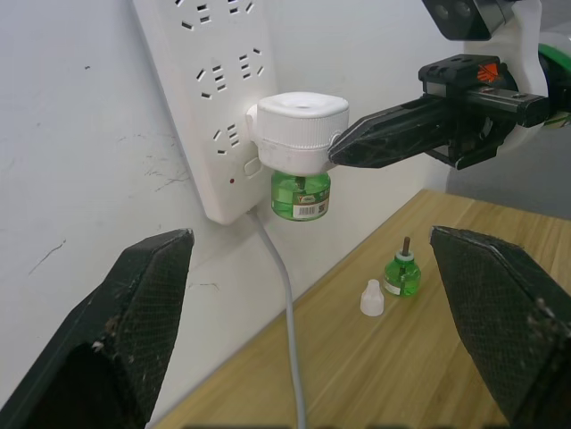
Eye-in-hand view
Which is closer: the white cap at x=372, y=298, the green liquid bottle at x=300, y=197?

The green liquid bottle.

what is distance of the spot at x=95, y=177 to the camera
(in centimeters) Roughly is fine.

22 cm.

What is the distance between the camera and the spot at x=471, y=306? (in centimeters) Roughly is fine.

8 cm.

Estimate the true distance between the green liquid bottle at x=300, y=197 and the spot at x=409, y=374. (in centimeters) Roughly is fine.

23 cm.

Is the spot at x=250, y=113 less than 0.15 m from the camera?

No.

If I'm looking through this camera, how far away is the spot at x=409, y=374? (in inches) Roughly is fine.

14 in.

